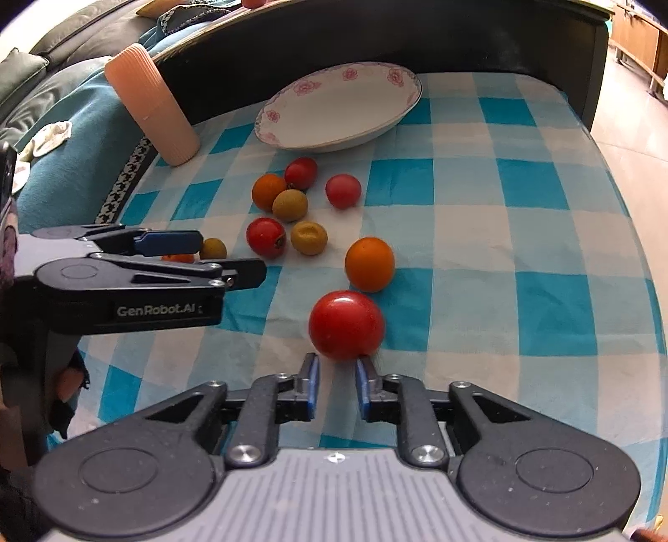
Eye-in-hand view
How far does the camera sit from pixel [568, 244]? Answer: roughly 17.4 centimetres
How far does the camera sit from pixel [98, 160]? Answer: roughly 30.2 centimetres
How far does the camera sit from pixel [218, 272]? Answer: roughly 14.4 centimetres
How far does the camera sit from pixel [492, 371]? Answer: roughly 15.8 centimetres
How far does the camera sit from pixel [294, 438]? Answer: roughly 17.4 centimetres
